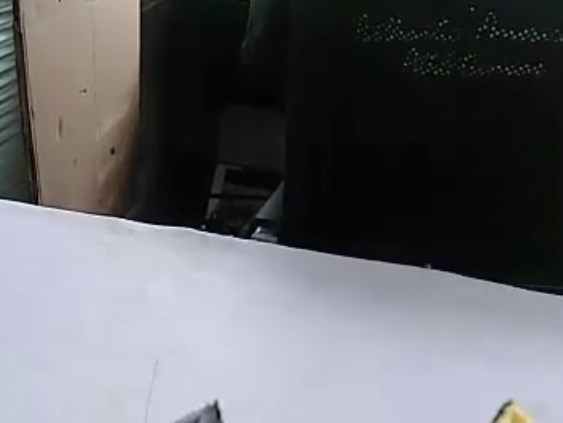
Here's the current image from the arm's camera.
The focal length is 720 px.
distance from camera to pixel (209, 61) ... 220.8 cm
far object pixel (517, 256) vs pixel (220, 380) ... pixel (517, 256)
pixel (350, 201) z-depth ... 71.2 cm
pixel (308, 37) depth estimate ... 62.4 cm
